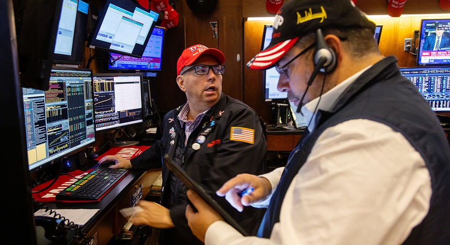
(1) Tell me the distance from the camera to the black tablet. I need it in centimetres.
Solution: approximately 94.6 centimeters
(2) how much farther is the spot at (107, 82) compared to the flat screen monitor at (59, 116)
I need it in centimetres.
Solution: approximately 55.4 centimeters
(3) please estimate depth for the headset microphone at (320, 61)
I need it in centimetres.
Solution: approximately 85.2 centimeters
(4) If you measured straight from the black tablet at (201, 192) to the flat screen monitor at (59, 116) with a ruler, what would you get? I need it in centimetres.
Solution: approximately 81.9 centimeters
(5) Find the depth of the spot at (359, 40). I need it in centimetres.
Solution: approximately 87.7 centimeters
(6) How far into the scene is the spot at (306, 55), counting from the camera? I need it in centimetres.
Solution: approximately 90.9 centimeters
